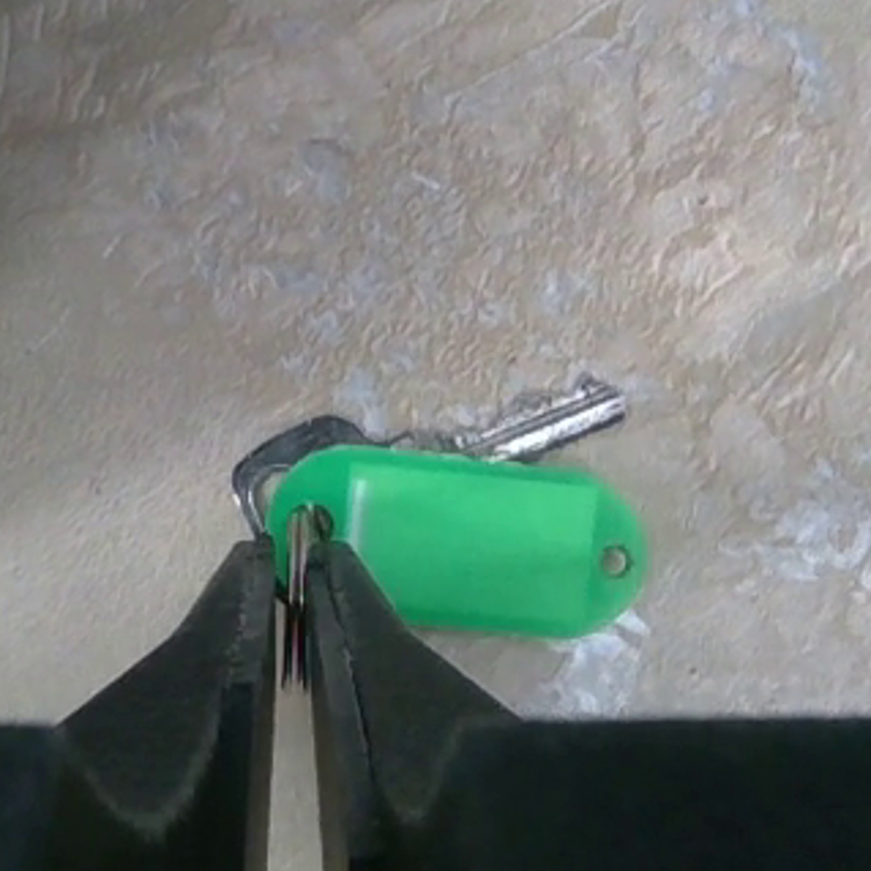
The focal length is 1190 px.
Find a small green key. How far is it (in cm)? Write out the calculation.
Location: (501, 547)
Edges: (269, 523), (644, 561)
Apparent size = sqrt((644 - 269)^2 + (561 - 523)^2) = 377 px
Actual size ≈ 4.9 cm
Depth = focal length * actual size / apparent size = 1190 * 4.9 / 377 = 15.5 cm
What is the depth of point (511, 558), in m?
0.151
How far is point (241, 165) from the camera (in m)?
0.160
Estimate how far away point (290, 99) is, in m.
0.159
